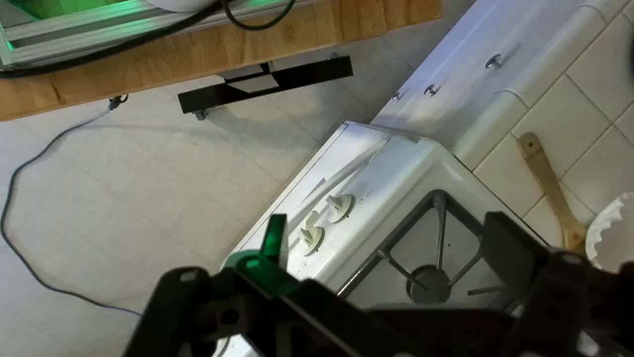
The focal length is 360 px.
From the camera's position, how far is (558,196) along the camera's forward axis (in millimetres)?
515

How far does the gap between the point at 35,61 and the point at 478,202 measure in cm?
63.8

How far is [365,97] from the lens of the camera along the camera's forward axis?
53.61 inches

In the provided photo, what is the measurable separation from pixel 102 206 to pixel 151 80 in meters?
1.141

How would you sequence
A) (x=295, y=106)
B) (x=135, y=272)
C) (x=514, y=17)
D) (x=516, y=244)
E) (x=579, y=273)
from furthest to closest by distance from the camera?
(x=135, y=272), (x=295, y=106), (x=514, y=17), (x=516, y=244), (x=579, y=273)

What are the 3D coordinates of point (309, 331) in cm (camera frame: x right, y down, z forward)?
(-0.2, 3.5, 8.5)

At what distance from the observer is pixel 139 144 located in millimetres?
1384

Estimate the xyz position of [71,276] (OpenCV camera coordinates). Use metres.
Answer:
(-1.028, 0.398, 1.510)

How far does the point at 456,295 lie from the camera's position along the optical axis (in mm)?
578

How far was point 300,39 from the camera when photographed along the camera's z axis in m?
0.517

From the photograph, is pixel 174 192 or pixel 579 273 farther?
pixel 174 192

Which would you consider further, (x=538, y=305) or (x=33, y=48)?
(x=33, y=48)

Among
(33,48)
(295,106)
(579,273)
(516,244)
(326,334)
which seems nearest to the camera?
(326,334)

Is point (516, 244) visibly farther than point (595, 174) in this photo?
No

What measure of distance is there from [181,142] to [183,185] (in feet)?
0.572

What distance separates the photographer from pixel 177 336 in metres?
0.085

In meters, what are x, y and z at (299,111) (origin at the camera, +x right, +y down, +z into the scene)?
(-0.072, -0.260, 1.364)

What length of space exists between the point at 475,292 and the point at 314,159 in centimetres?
80.5

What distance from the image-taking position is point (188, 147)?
4.563 feet

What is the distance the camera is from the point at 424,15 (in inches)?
20.44

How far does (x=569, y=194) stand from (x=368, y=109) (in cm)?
91.5

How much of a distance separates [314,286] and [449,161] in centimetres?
45.3

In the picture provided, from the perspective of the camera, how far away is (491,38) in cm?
65.9
